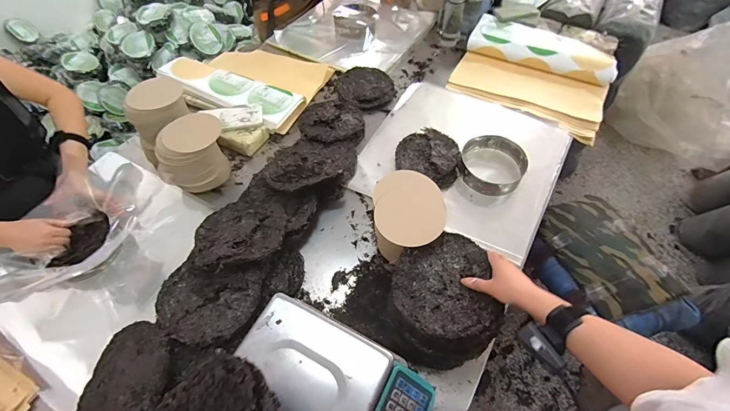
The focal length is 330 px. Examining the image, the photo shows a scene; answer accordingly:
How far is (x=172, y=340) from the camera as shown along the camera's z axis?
62.2cm

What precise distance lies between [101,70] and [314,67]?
1.219 meters

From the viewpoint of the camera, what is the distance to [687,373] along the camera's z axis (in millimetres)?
357

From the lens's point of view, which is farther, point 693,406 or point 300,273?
point 300,273

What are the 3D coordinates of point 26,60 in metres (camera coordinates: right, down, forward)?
(-1.880, -0.806, 1.852)

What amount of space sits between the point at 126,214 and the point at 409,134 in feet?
2.510

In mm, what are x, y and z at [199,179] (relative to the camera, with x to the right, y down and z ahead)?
(-407, -63, 821)

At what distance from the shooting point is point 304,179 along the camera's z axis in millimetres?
819

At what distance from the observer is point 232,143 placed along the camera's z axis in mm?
945

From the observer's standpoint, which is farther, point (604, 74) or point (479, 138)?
point (604, 74)

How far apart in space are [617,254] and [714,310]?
1.911 feet

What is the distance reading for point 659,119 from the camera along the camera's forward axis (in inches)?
64.51

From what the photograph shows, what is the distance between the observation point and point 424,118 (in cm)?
103.4

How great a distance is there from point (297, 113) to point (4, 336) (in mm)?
847

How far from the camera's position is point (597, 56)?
112.2 centimetres

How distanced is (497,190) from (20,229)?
3.659 ft

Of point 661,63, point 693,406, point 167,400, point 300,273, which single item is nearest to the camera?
point 693,406

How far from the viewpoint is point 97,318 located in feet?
2.576

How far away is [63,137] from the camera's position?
820mm

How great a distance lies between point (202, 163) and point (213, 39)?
1129 millimetres

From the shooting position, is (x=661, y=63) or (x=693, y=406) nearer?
(x=693, y=406)

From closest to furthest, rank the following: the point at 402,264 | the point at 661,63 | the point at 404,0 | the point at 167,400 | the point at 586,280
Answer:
1. the point at 167,400
2. the point at 402,264
3. the point at 586,280
4. the point at 404,0
5. the point at 661,63

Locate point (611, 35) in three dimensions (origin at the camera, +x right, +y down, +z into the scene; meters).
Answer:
(0.876, -0.603, 1.187)
